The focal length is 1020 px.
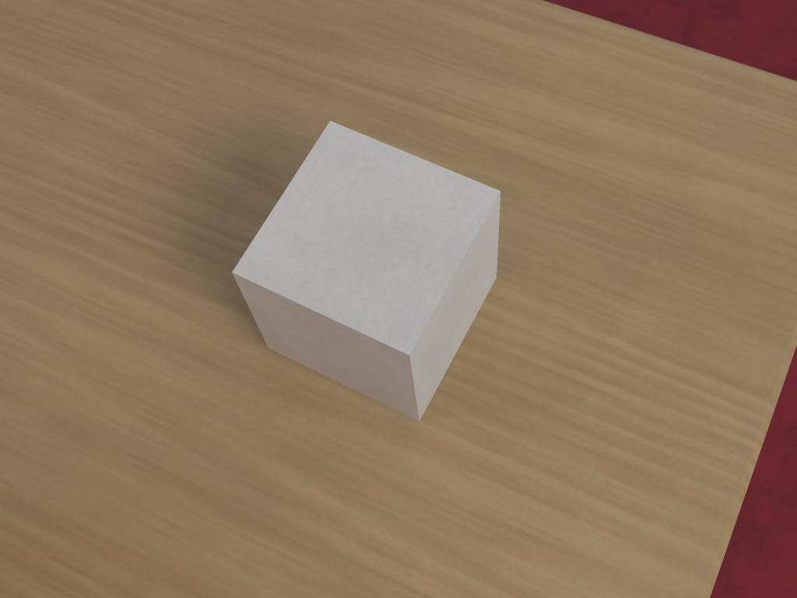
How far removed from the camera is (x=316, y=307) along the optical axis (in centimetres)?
20.1

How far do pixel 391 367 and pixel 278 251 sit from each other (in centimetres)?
3.3

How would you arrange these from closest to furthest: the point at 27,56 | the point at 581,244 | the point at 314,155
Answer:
the point at 314,155 → the point at 581,244 → the point at 27,56

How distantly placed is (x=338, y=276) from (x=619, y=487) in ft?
0.256

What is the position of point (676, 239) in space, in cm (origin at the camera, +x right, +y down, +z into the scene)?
(6.8, -1.4, 24.8)

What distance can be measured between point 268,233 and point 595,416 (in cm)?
8.4

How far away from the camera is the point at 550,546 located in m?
0.219

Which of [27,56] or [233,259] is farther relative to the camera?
[27,56]

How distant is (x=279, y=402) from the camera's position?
0.237 meters

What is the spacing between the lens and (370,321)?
0.654 ft

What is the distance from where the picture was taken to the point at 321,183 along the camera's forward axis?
0.700ft

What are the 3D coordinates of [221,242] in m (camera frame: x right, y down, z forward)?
(-0.044, -0.014, 0.256)

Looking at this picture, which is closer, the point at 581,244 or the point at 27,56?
the point at 581,244

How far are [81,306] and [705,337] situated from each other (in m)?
0.150

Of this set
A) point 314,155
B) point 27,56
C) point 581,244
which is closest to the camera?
point 314,155

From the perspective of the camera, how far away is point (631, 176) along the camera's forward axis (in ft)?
0.840

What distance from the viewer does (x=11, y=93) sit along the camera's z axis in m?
0.280

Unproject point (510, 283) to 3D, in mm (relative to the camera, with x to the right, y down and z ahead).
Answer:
(27, -4, 246)

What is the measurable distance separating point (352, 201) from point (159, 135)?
0.084 m

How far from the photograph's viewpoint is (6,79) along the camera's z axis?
28.2 cm

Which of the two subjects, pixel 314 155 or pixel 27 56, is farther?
pixel 27 56

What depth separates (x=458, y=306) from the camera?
0.219 meters

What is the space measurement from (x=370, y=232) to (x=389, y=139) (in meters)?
0.064
